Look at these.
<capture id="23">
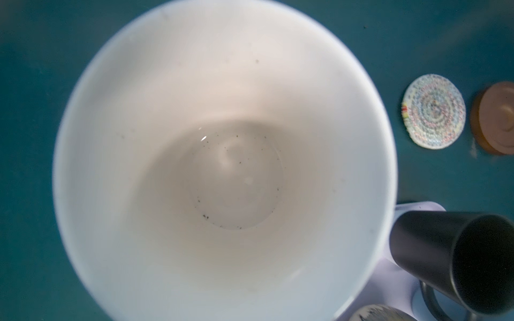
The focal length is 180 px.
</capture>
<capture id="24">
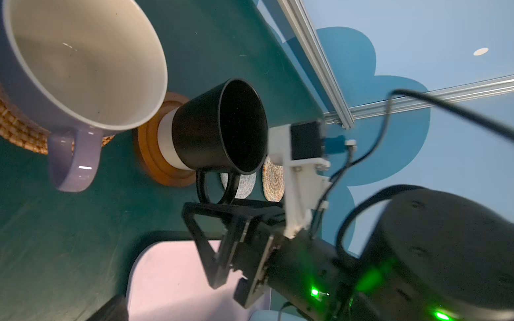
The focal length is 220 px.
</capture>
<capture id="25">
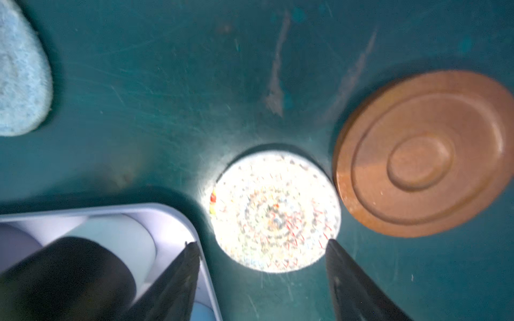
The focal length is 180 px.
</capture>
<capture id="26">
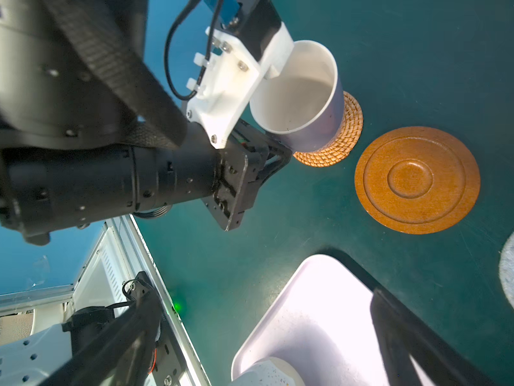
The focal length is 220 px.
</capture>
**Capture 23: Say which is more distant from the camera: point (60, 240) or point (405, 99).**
point (405, 99)

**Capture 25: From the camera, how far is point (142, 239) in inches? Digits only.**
6.0

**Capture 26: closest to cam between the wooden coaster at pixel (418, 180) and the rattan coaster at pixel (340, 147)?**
wooden coaster

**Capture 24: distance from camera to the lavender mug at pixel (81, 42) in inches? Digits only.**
6.7

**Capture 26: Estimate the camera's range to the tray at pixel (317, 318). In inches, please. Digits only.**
10.7

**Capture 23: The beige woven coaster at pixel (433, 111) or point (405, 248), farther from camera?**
beige woven coaster at pixel (433, 111)

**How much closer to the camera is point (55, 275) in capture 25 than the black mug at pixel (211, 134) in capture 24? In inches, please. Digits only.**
3.6

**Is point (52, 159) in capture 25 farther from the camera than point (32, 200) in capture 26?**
Yep.

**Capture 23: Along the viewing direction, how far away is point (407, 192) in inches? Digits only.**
10.6

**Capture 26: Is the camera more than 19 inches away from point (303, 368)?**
Nope.

